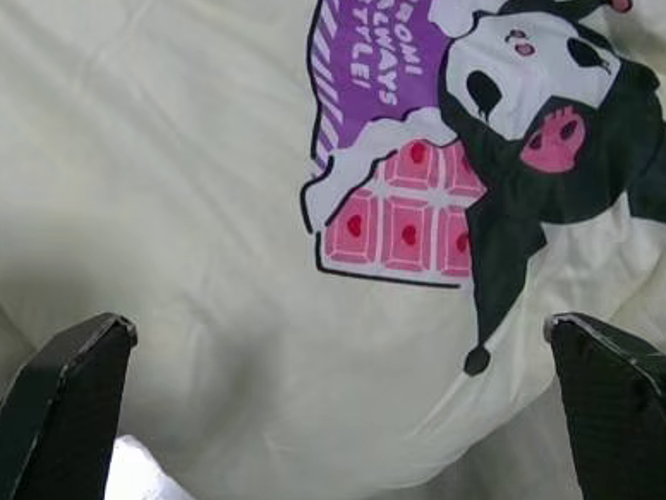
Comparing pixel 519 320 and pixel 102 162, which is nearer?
pixel 102 162

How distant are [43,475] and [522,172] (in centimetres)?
33.4

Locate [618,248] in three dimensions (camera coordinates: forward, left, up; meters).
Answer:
(0.405, -0.162, 0.001)

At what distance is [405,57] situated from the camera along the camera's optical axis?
34.7 centimetres

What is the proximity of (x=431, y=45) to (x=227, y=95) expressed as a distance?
111mm

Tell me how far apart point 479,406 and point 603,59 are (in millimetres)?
201

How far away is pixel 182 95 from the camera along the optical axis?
296mm

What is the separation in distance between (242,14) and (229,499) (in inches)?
9.52

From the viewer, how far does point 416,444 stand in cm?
37.5

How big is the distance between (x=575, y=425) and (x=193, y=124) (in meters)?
0.230

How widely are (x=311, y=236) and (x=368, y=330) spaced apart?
5.8 cm

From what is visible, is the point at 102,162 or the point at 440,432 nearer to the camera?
the point at 102,162

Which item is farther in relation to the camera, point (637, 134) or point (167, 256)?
point (637, 134)

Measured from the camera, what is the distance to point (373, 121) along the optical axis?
334mm

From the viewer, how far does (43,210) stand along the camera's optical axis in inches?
10.62

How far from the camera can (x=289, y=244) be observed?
1.032 ft

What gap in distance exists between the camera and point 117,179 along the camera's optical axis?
0.925 feet

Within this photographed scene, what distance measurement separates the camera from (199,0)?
0.999ft

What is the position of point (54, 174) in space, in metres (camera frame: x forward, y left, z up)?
(0.271, 0.110, 0.030)

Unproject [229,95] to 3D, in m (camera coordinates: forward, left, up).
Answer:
(0.306, 0.045, 0.068)

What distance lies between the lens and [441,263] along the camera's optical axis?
34.6 cm
